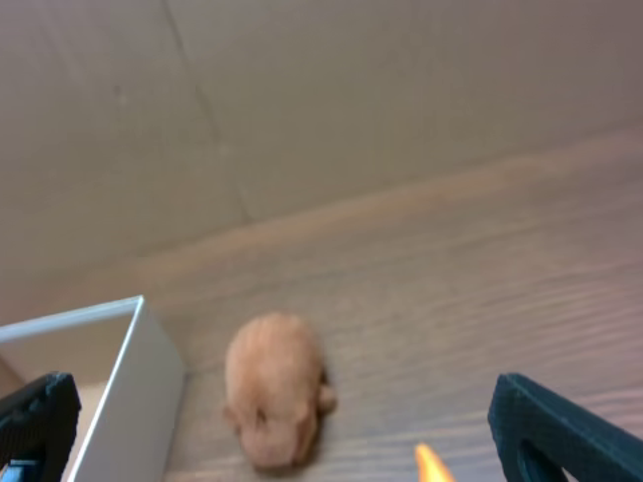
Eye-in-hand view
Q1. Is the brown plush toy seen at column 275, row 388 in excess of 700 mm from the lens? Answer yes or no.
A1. No

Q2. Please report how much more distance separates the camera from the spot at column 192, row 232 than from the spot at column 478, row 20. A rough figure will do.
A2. 120 mm

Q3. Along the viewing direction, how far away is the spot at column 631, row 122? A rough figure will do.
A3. 622 mm

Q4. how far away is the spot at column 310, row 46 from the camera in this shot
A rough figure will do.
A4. 526 mm

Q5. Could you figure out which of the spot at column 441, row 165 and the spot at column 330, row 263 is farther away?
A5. The spot at column 441, row 165

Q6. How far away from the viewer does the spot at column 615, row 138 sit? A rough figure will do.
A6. 601 mm

